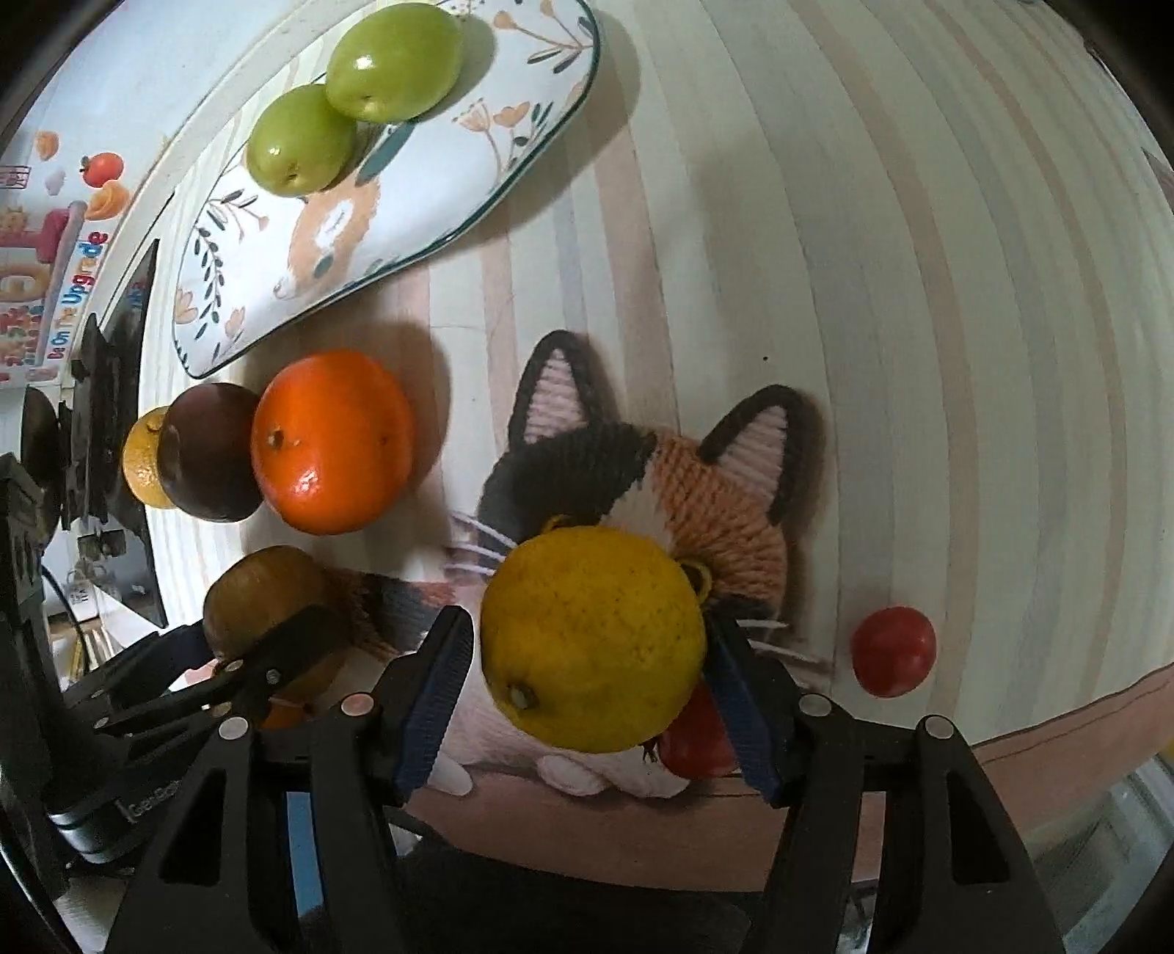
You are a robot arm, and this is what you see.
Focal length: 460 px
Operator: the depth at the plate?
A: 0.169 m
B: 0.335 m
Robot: A
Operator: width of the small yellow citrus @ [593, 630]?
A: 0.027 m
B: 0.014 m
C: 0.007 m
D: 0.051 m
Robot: D
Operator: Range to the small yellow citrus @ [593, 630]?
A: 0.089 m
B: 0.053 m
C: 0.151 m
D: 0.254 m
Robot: A
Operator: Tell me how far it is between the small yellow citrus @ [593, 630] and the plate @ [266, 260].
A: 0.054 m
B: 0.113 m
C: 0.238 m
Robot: C
